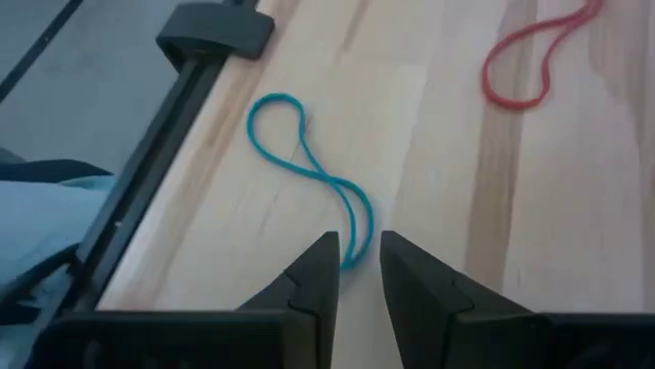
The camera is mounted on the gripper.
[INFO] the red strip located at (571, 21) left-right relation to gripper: right
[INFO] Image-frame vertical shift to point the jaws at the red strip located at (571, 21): up
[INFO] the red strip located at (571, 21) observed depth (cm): 15
